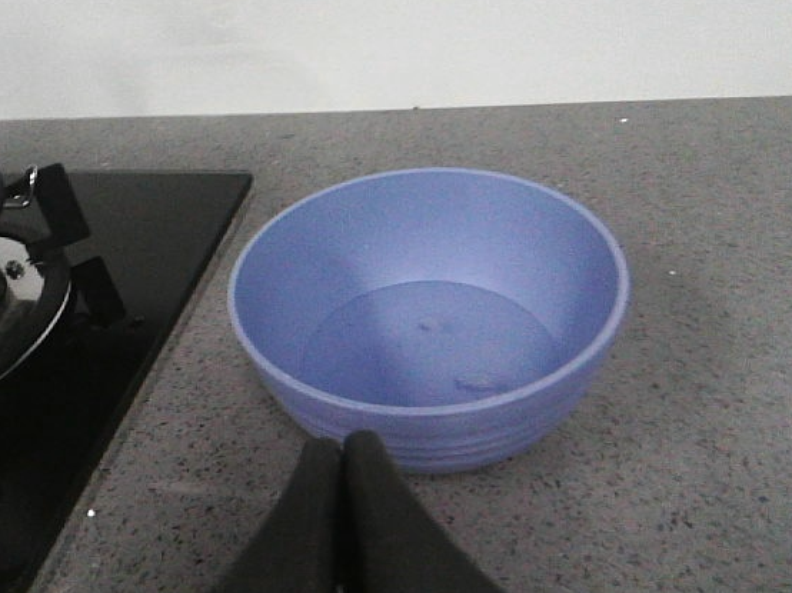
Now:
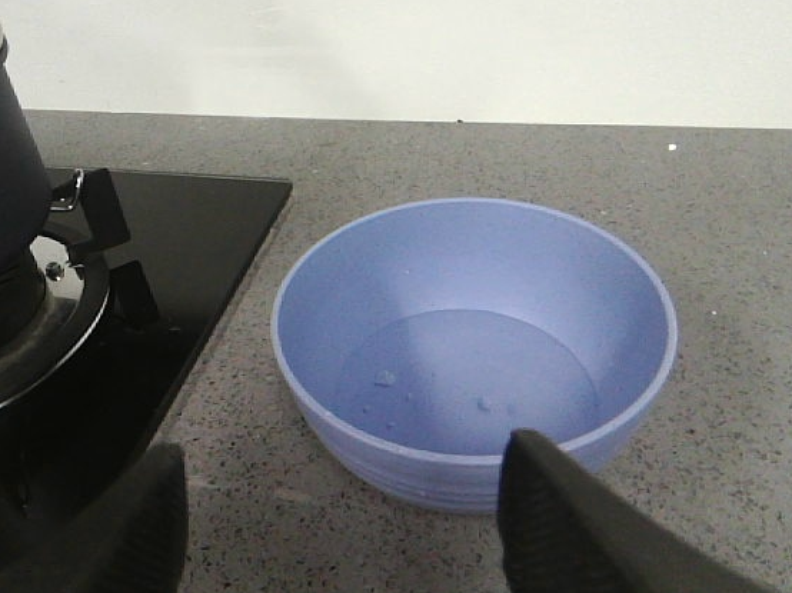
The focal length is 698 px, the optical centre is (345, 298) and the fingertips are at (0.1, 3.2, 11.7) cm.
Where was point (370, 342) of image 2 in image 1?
[335, 317]
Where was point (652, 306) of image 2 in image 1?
[604, 261]
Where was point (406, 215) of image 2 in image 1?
[360, 188]
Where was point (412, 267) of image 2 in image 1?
[371, 242]
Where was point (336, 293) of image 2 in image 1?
[295, 270]
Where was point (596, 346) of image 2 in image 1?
[554, 306]
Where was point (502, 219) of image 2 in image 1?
[455, 187]
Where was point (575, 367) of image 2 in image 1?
[535, 328]
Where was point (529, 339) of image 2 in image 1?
[491, 305]
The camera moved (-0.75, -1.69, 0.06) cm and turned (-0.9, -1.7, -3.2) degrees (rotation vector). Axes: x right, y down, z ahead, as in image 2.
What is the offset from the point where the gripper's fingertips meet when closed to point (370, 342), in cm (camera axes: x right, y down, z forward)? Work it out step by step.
In image 1: (335, 317)
Lens distortion: small
With the camera's turn undone = (335, 317) rotated by (0.9, 1.7, 3.2) degrees = (355, 306)
Parallax in y = 306 - 342 = -36 px
Pixels from centre = 306 - 298 = 8 px
Depth = (focal length * move down - pixels from centre * move ahead) / parallax = (698 * (-1.69) - 8 * 0.06) / (-36) = (-1179.62 - 0.48) / (-36) = -1180.1 / (-36) = 32.8 cm
Right of the camera = (x - centre x) * depth / focal length = (370 - 345) * 32.8 / 698 = 1.2 cm
Down from the camera = (y - centre y) * depth / focal length = (342 - 298) * 32.8 / 698 = 2.1 cm
Offset = (right, down, depth) - fingertips = (1.2, 2.1, 32.8) - (0.1, 3.2, 11.7) = (1.1, -1.1, 21.1) cm
Between the fingers? no
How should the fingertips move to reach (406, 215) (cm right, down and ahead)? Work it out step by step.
In image 1: (360, 188)
Lens distortion: small
With the camera's turn undone = (360, 188) rotated by (0.9, 1.7, 3.2) degrees = (387, 178)
Parallax in y = 178 - 215 = -37 px
Pixels from centre = 178 - 298 = -120 px
Depth = (focal length * move down - pixels from centre * move ahead) / parallax = (698 * (-1.69) - (-120) * 0.06) / (-37) = (-1179.62 - (-7.2)) / (-37) = -1172.42 / (-37) = 31.7 cm
Right of the camera = (x - centre x) * depth / focal length = (406 - 345) * 31.7 / 698 = 2.8 cm
Down from the camera = (y - centre y) * depth / focal length = (215 - 298) * 31.7 / 698 = -3.8 cm
Offset = (right, down, depth) - fingertips = (2.8, -3.8, 31.7) - (0.1, 3.2, 11.7) = (2.7, -7.0, 20.0) cm
Between the fingers? no
